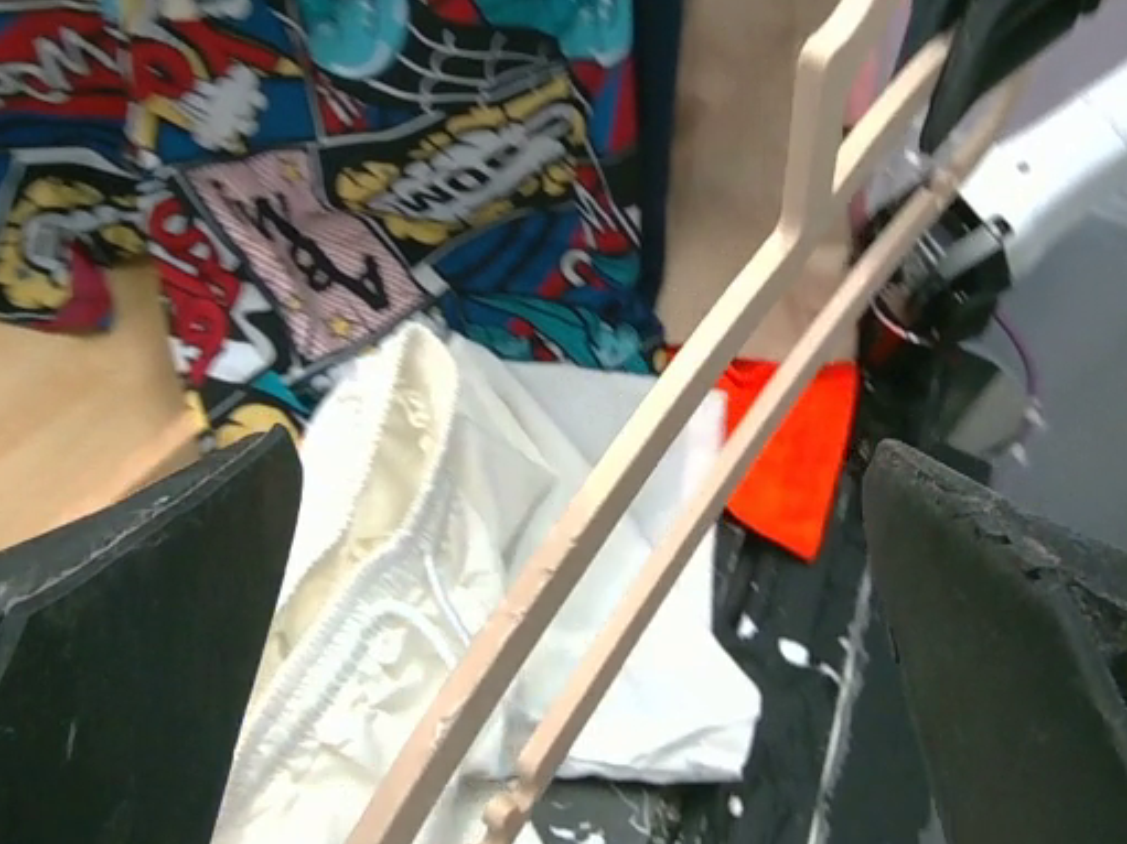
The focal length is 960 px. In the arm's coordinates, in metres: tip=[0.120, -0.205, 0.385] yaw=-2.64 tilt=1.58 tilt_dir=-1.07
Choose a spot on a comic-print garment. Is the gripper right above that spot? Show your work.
Comic-print garment: pixel (347, 144)
Going straight down, the gripper lands at: (529, 630)
Gap right in the picture ≈ -0.097 m
Gap up in the picture ≈ 0.330 m
Picture right, in the arm's axes = (cos(yaw), sin(yaw)) = (cos(-2.64), sin(-2.64)) = (-0.877, -0.481)
Picture up, in the arm's axes = (-sin(yaw), cos(yaw)) = (0.481, -0.877)
Move = gap right · picture right + gap up · picture up = -0.097 · (-0.877, -0.481) + 0.330 · (0.481, -0.877) = (0.244, -0.243) m
Target = tip + move = (0.120, -0.205) + (0.244, -0.243) = (0.364, -0.448) m
Distance to move = √(0.244² + (-0.243)²) = 0.344 m
Lined up (within 0.02 m)? 0.344 ≥ 0.02, so no
